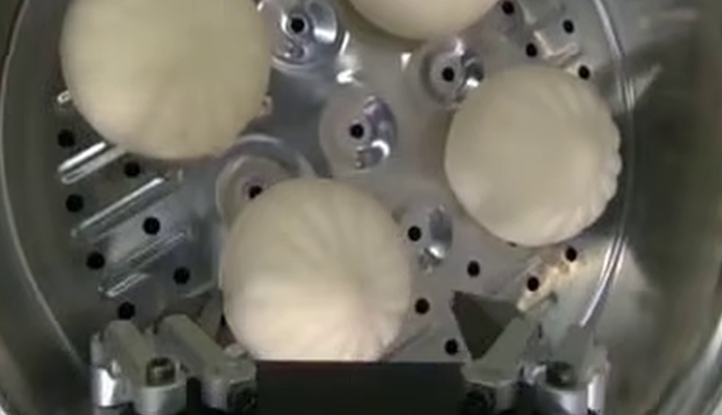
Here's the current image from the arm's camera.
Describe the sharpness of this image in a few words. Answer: Somewhat soft and slightly blurry
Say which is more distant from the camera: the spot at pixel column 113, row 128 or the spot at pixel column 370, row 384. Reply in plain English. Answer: It would be the spot at pixel column 113, row 128.
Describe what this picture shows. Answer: A robot gripper is positioned over a round, perforated metal steamer holding several pale, pleated buns.
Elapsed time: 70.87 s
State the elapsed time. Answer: 70.87 s
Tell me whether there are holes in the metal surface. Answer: Yes, the metal surface has many small holes.
